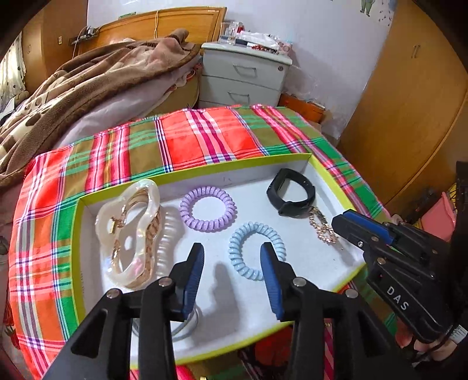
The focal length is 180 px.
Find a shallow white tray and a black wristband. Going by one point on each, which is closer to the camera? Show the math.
Shallow white tray: at (236, 317), depth ≈ 12.3 cm
Black wristband: at (290, 209), depth ≈ 17.9 cm
Depths: 12.3 < 17.9
Answer: shallow white tray
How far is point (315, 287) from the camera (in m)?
0.072
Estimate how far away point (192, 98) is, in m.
0.739
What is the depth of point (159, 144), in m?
0.213
